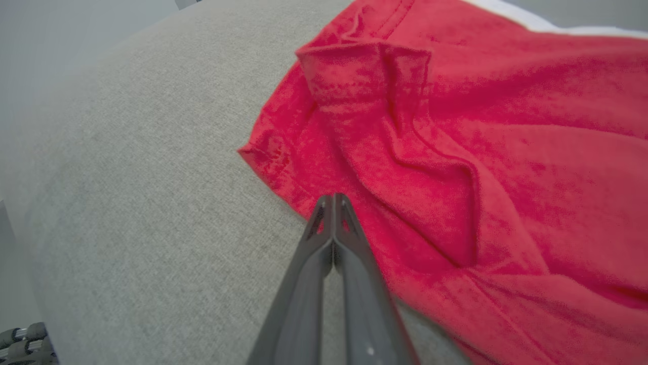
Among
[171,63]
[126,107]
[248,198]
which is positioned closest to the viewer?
[248,198]

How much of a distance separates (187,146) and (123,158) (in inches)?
2.29

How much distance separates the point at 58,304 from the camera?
14.1 cm

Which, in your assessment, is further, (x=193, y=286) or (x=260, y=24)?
(x=260, y=24)

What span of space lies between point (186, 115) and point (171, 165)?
5.3 centimetres

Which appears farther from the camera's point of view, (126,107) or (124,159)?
(126,107)

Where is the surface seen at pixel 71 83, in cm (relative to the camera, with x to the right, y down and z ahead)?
(-32.5, -13.1, 30.6)

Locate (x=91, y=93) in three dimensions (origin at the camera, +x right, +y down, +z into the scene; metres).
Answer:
(-0.262, -0.103, 0.272)

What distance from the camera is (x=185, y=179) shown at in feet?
0.547

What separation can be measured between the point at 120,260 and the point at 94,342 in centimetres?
4.3

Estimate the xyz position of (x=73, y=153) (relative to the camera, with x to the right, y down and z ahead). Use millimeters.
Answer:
(-223, -27, 214)

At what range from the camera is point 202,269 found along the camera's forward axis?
0.131m

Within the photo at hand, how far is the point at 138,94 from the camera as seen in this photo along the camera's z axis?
0.803 ft

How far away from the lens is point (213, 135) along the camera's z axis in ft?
0.611

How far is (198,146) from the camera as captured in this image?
0.182 meters

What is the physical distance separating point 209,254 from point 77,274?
95mm

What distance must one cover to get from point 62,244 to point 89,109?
0.161 m

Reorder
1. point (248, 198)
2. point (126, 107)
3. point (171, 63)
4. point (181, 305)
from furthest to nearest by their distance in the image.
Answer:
point (171, 63) → point (126, 107) → point (248, 198) → point (181, 305)

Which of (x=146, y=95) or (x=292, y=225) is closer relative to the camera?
(x=292, y=225)

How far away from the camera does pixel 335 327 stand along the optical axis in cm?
10.2

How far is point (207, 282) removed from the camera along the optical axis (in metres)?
0.126

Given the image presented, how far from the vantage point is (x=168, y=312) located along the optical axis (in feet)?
0.406
